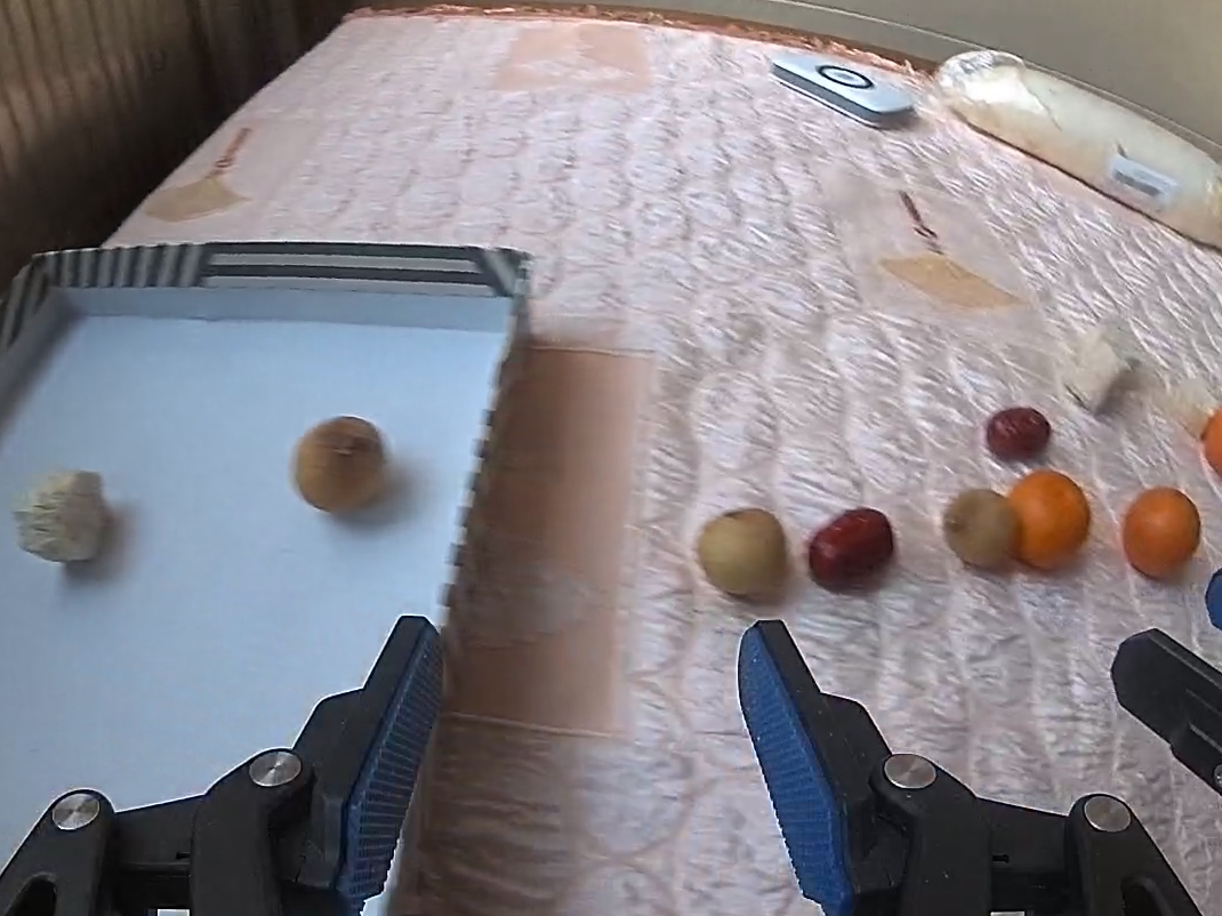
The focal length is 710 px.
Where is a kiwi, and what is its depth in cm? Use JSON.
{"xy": [339, 463], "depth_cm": 18.5}
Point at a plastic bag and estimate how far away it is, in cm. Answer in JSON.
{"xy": [1112, 149], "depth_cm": 34.8}
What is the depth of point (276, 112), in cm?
37.9
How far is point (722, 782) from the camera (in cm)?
15.8
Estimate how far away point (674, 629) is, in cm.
18.4
